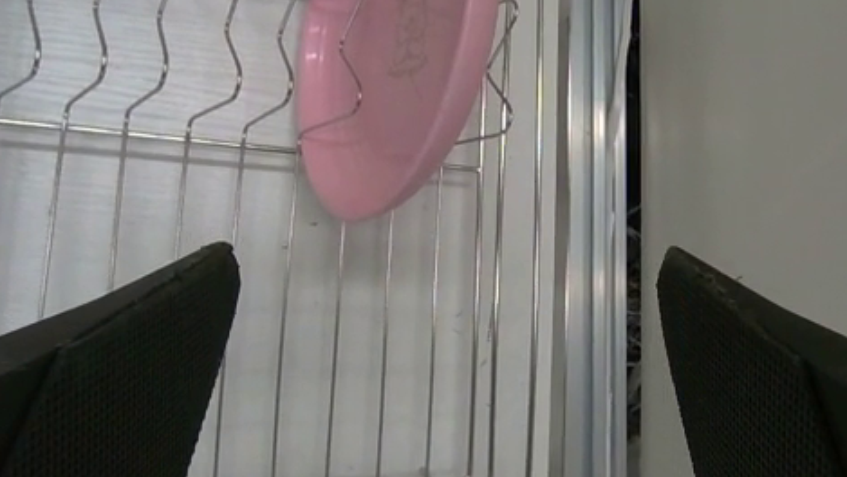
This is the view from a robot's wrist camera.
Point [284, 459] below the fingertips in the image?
Yes.

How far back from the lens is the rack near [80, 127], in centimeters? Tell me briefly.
I'd estimate 38.5cm.

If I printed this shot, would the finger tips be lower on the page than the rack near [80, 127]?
Yes.

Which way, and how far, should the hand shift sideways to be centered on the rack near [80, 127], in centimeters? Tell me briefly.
It's 21.1cm to the left.

